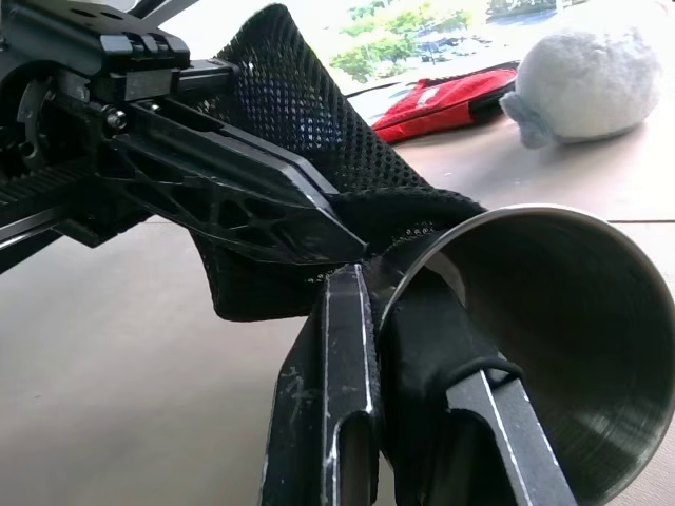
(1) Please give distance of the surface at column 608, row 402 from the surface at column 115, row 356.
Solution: 10.1 inches.
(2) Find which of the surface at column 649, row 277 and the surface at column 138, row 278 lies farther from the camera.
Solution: The surface at column 138, row 278.
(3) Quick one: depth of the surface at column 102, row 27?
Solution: 4.1 inches.
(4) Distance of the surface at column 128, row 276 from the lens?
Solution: 14.1 inches.
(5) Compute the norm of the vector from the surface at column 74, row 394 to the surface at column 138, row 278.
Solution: 4.9 inches.
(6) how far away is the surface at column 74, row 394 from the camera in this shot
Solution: 9.4 inches.
